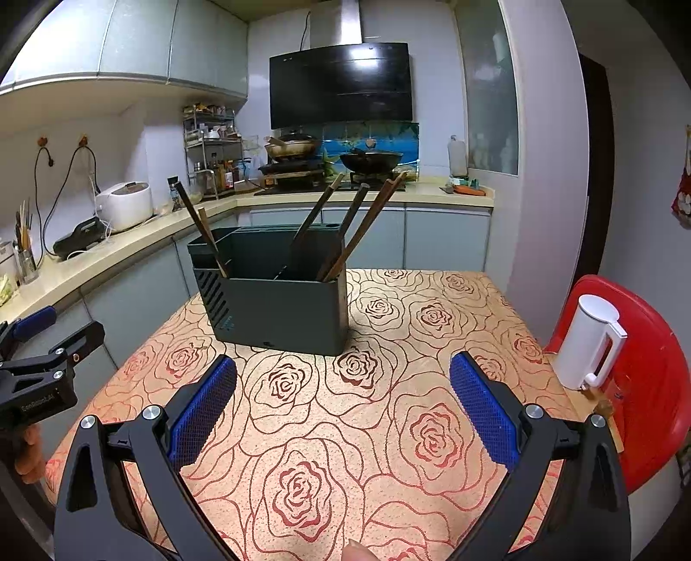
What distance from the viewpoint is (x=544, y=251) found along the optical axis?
74.8cm

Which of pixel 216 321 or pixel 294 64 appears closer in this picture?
pixel 216 321

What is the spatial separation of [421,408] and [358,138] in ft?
5.145

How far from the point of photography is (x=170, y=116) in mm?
1007

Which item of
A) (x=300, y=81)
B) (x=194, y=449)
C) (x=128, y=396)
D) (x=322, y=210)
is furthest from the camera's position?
(x=300, y=81)

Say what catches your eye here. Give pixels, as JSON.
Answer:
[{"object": "red stool", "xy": [648, 367]}]

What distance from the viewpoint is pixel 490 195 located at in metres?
0.979

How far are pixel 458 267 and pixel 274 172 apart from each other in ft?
3.320

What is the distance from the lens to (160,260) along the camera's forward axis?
761 mm

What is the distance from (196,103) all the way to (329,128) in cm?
84.8

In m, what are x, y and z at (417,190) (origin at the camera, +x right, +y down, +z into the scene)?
(0.340, -0.422, 1.137)

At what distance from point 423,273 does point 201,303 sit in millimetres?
483

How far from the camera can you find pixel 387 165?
1.214 meters

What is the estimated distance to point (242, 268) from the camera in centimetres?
36.0

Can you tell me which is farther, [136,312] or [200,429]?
[136,312]

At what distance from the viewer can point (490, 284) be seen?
511 mm

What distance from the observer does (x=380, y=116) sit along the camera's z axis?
1273mm

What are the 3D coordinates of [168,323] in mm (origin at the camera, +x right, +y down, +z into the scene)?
(-335, 79, 428)
